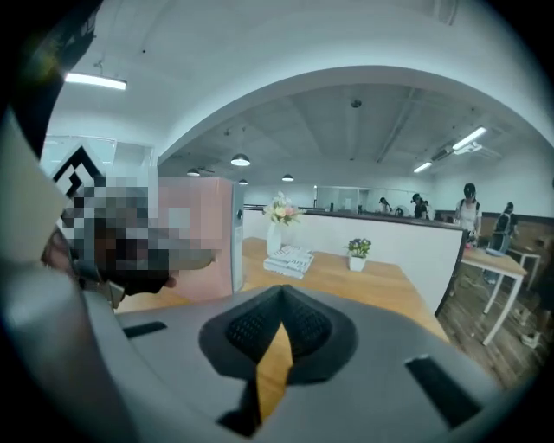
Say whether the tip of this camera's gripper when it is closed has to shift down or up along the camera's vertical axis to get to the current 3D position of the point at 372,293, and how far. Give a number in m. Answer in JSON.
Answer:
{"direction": "down", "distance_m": 0.203}

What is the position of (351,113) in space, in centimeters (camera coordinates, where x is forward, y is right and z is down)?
(251.5, 174.3, -267.1)

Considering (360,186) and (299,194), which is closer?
(360,186)

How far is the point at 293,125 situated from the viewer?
10.851 feet

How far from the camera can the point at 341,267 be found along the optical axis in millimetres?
563

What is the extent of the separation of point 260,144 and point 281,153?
42.56 inches

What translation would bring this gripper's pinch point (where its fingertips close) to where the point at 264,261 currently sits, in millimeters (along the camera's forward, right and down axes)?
(421, -69, 124)

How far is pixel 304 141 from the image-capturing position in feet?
13.73

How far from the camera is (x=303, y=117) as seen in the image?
2.94 m

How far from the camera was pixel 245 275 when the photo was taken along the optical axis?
45.7 centimetres

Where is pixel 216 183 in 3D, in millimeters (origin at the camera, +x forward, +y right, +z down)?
(255, -140, -76)

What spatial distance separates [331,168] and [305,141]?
181.8cm

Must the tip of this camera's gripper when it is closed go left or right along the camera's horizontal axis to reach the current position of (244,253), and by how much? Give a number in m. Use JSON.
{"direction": "left", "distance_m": 0.194}

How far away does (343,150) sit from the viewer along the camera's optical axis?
4.45 metres

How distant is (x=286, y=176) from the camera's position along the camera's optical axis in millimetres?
5758

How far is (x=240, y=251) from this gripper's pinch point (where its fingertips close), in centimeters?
27.7

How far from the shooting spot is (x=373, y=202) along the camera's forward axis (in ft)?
15.66

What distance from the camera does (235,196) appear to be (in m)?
0.30

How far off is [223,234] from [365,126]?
176.29 inches

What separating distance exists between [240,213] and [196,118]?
7.201 ft

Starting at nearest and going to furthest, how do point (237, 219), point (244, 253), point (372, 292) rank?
point (237, 219) < point (372, 292) < point (244, 253)

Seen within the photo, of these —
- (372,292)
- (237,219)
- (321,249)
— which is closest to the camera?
(237,219)

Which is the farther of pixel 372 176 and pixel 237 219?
pixel 372 176

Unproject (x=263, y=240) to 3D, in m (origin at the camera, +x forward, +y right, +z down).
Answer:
(0.935, -0.139, 0.150)

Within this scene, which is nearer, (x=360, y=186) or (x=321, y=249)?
(x=321, y=249)

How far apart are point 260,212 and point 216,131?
3.90 m

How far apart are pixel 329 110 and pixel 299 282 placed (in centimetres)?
378.0
